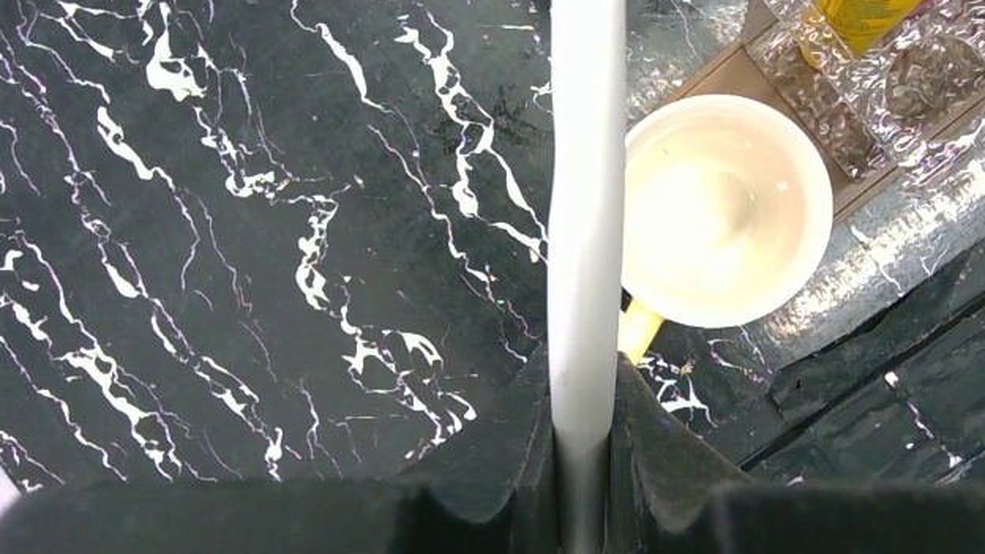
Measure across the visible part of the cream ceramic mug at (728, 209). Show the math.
Actual span ≈ 8.0 cm
Endpoints: (723, 326), (733, 94)
Span in pixels = √((733 - 723)² + (326 - 94)²) = 232 px
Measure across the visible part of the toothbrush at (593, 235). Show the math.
Actual span ≈ 1.0 cm
Endpoints: (548, 235), (622, 236)
Span in pixels = √((622 - 548)² + (236 - 235)²) = 74 px
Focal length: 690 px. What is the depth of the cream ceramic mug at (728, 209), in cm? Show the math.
Distance = focal length × actual span / span in pixels = 690 × 8.0 / 232 = 23.8 cm
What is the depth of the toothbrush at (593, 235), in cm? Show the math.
Distance = focal length × actual span / span in pixels = 690 × 1.0 / 74 = 9.3 cm
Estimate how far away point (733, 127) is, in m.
0.237
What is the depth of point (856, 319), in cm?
35.9
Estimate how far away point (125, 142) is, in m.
0.405
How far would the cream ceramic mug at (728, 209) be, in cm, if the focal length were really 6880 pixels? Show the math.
Distance = focal length × actual span / span in pixels = 6880 × 8.0 / 232 = 237.2 cm
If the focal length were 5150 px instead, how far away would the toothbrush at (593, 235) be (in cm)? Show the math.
Distance = focal length × actual span / span in pixels = 5150 × 1.0 / 74 = 69.6 cm
